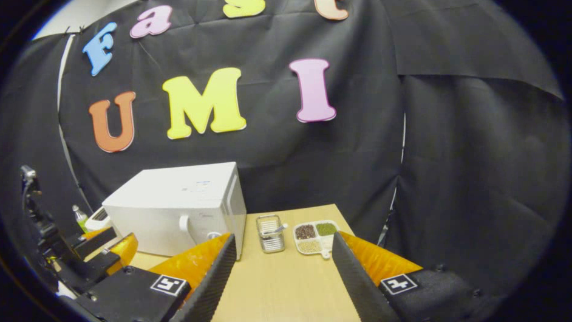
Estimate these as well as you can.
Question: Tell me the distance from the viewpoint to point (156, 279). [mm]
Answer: Approx. 58 millimetres.

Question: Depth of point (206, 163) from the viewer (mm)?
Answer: Approx. 803 millimetres.

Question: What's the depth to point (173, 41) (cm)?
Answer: Approx. 59.1 centimetres.

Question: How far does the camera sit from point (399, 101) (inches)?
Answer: Approx. 31.1 inches.

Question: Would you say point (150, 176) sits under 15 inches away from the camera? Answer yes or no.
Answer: No.

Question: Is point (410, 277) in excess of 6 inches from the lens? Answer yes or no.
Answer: No.

